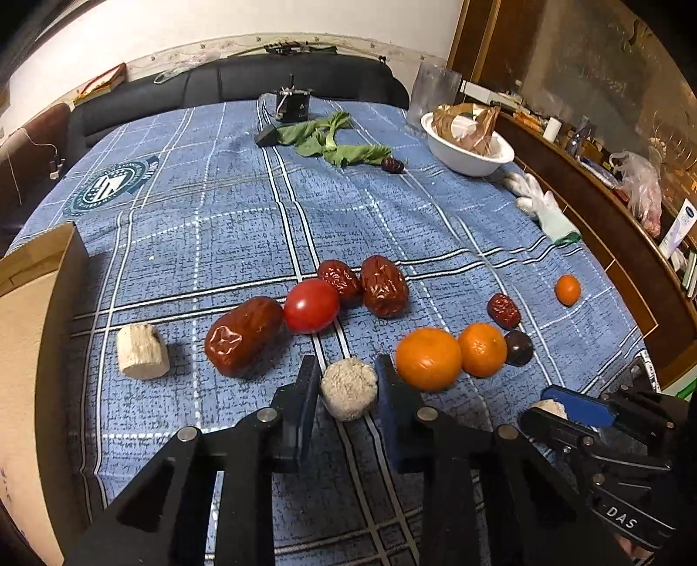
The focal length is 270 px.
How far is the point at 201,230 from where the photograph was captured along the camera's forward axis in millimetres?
184

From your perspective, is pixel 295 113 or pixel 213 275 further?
pixel 295 113

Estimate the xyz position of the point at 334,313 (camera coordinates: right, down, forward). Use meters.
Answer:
(-0.007, 0.011, 0.145)

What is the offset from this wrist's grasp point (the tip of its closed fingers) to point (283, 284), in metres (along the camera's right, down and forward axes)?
(-0.041, -0.040, 0.040)

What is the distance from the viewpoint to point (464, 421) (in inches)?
5.04

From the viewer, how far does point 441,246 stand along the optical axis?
0.214m

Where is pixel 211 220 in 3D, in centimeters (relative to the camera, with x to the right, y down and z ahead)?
(-10.9, -5.8, 19.0)

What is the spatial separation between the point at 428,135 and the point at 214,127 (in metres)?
0.345

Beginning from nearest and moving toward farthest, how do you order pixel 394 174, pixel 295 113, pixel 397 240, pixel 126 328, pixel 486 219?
pixel 126 328 < pixel 397 240 < pixel 486 219 < pixel 394 174 < pixel 295 113

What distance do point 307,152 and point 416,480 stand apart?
13.23 inches

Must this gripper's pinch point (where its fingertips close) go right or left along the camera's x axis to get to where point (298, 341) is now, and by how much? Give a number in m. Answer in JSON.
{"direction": "left", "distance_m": 0.027}

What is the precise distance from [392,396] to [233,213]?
0.187 meters

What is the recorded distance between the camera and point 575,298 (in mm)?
192

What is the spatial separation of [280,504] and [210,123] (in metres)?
0.524

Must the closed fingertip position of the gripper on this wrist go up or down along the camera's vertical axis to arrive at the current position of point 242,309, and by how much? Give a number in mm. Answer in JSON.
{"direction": "up", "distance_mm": 26}

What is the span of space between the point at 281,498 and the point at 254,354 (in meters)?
0.071

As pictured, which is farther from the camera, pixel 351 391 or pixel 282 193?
pixel 282 193

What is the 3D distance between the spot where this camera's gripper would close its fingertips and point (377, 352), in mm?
27

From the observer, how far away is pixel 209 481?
0.196ft

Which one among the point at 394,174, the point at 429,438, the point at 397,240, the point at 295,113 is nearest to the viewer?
the point at 429,438

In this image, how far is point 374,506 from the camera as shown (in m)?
0.097

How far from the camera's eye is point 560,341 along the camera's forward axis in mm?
175

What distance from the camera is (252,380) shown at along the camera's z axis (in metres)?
0.129

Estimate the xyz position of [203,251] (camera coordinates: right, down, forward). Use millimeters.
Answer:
(-107, -31, 178)

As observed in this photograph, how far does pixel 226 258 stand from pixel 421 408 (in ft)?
0.524

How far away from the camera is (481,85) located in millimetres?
775

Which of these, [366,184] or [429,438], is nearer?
[429,438]
